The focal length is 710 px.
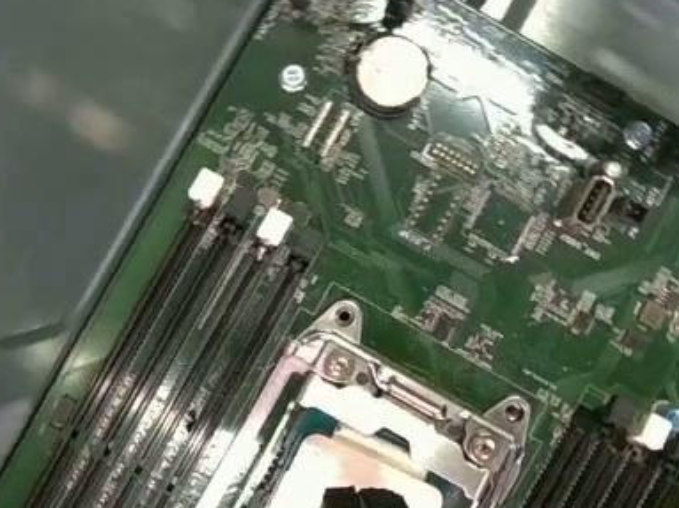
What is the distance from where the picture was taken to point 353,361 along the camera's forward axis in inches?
7.67

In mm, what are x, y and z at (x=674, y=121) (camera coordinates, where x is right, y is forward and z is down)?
(103, 219, -41)

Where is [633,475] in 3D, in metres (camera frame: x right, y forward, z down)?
(0.083, 0.200, 0.062)

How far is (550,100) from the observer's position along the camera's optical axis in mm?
205

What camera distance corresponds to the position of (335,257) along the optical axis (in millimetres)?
201

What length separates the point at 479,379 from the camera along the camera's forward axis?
0.666 ft

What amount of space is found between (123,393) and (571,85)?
15.6cm

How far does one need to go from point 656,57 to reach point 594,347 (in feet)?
0.304

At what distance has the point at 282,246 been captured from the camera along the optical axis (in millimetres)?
192

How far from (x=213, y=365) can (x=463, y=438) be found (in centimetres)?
7.3

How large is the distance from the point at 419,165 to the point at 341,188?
23mm

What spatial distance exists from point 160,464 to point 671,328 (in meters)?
0.152

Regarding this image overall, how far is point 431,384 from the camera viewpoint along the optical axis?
0.201 m

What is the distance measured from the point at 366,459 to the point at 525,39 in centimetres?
12.8

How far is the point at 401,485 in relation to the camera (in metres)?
0.193

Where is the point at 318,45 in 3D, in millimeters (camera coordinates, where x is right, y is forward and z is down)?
(-6, 201, -60)

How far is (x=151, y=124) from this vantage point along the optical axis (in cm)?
16.7

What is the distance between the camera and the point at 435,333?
0.202 metres
